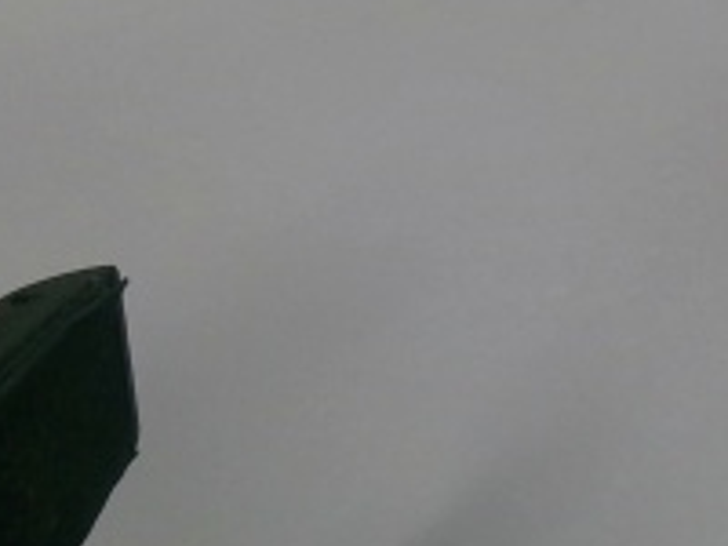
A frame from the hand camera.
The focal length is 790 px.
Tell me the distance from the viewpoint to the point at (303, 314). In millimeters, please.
201 millimeters
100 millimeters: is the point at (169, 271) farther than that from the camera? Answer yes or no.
Yes
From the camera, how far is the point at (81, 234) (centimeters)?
22.3 centimeters
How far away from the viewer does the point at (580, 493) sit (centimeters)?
16.3 centimeters
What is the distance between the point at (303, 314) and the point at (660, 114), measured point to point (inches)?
5.5 inches
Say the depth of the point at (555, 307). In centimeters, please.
19.8 centimeters
